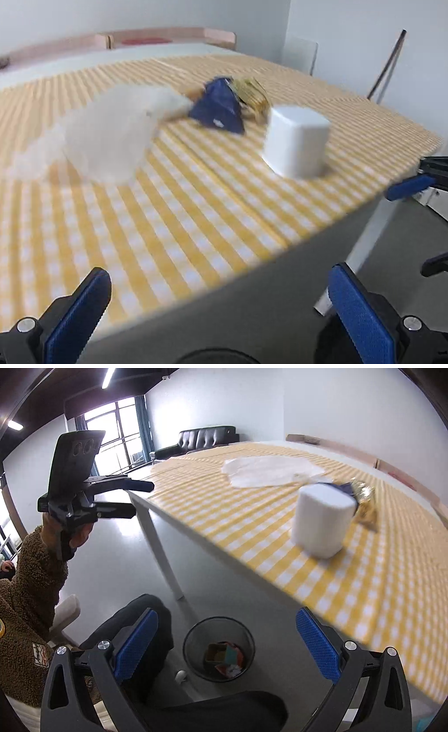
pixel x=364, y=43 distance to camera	154.9 centimeters.
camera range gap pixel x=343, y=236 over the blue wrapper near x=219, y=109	88.9 centimeters.
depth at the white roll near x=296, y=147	25.3 centimeters.
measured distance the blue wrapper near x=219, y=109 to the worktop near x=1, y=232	28.9 centimeters.
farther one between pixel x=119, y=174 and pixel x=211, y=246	Pixel x=119, y=174.
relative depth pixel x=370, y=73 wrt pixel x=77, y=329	152.4 centimeters.
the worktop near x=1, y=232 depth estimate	16.3 centimeters.
